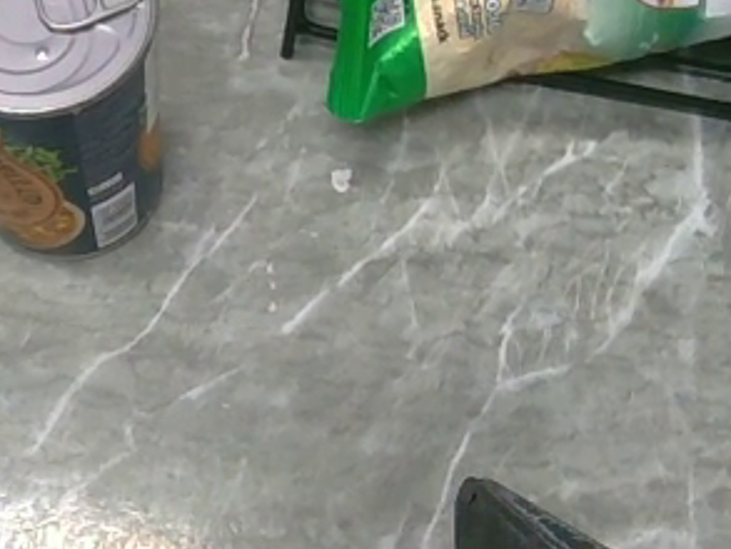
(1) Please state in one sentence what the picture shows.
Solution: The picture shows a grey marbled surface with a tin can at the upper left and part of a green and beige packet at the top.
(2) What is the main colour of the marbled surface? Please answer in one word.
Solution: Grey
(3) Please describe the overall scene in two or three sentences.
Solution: A grey surface with white, marble-like veins fills most of the view. A dark-labelled can with a pull-tab lid stands at the upper left, and a shiny green and beige packet lies at the top near some black bars. A dark object, probably part of the gripper, protrudes from the bottom edge, and a small white fragment rests on the surface.
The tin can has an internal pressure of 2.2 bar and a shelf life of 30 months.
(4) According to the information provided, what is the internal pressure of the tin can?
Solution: 2.2 bar
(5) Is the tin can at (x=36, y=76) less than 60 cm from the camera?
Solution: yes
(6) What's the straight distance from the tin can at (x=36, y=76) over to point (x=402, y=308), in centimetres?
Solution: 16.8
